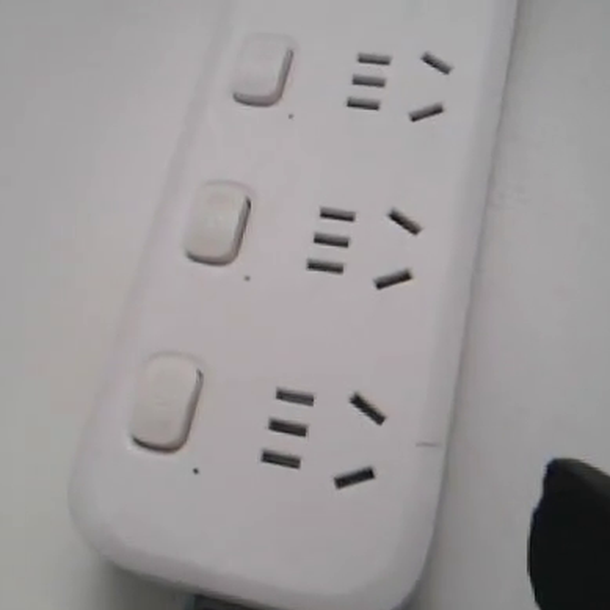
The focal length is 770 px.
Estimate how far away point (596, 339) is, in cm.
17.9
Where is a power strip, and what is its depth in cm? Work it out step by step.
Location: (262, 447)
Opposite edges: (145, 264), (463, 319)
Size in the image = √((463 - 145)² + (319 - 264)²) = 323 px
True size ≈ 6.8 cm
Distance = focal length × true size / size in the image = 770 × 6.8 / 323 = 16.2 cm
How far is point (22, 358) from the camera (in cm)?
19.3
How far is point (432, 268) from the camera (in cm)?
16.2
